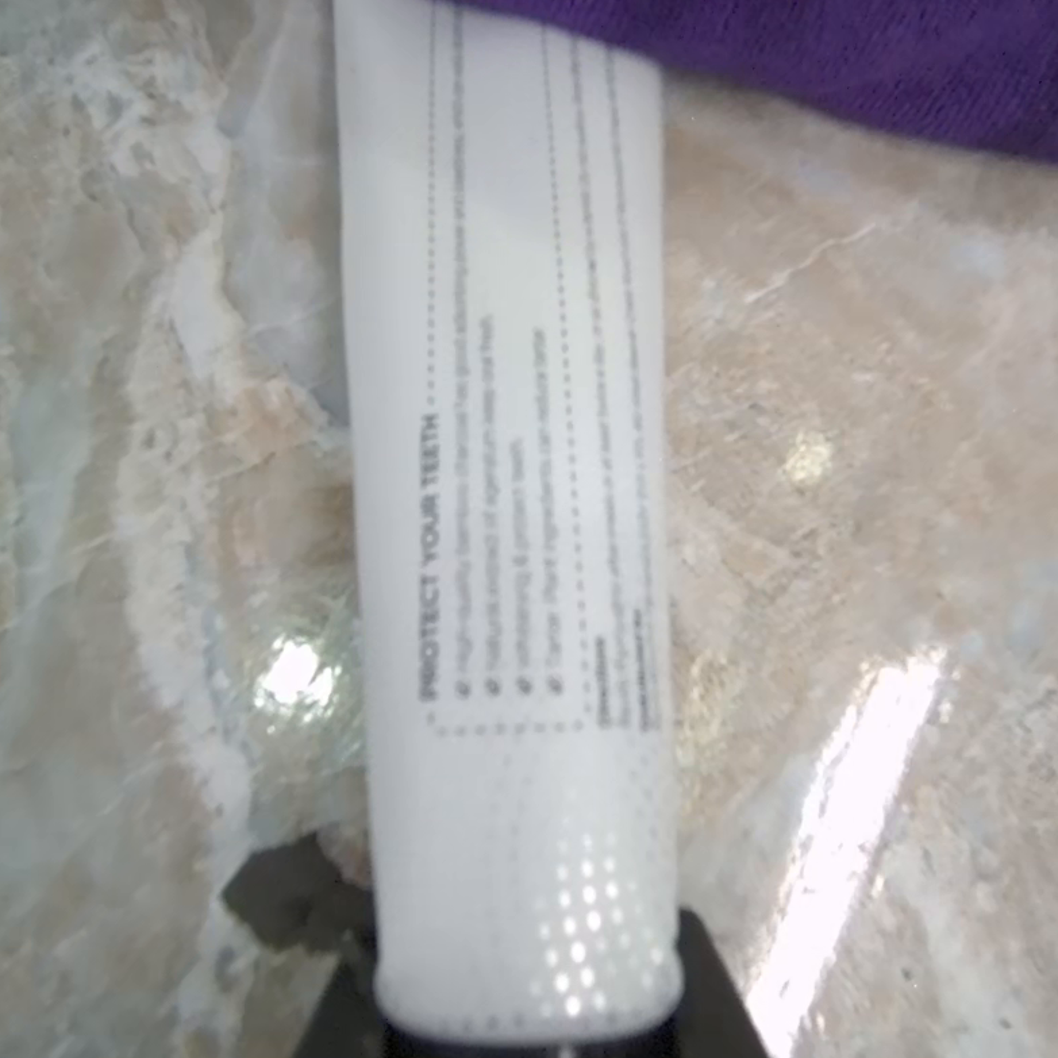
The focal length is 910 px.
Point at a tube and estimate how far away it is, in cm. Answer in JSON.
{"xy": [500, 123], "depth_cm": 11.1}
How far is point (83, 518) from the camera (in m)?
0.107
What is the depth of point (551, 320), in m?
0.101
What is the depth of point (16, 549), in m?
0.105
